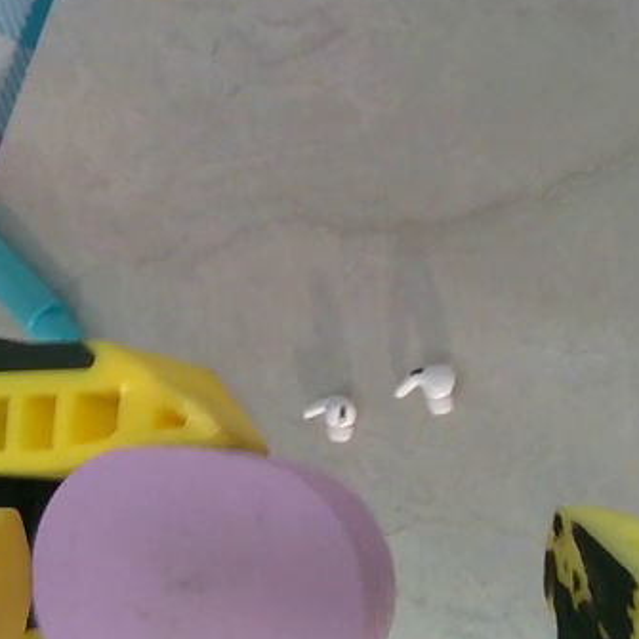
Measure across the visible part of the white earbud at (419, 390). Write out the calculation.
True size ≈ 2.8 cm
Edge pixels: (395, 390), (453, 390)
Apparent size = 453 - 395 = 58 px
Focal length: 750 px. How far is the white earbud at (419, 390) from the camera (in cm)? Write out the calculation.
Depth = focal length · true size / apparent size = 750 · 2.8 / 58 = 36.2 cm
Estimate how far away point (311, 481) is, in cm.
11.2
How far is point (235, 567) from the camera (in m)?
0.108
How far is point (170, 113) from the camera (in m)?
0.517
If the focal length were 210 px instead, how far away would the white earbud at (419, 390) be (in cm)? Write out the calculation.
Depth = focal length · true size / apparent size = 210 · 2.8 / 58 = 10.1 cm
